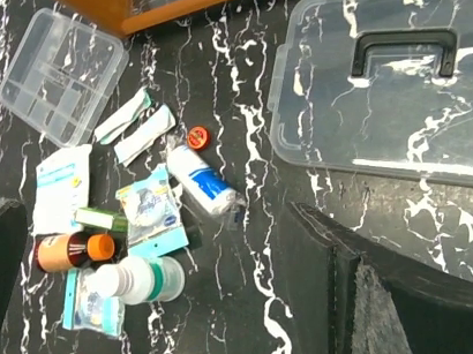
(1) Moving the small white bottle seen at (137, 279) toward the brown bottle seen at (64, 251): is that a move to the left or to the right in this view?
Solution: left
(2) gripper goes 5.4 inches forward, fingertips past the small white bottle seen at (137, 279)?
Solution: Yes
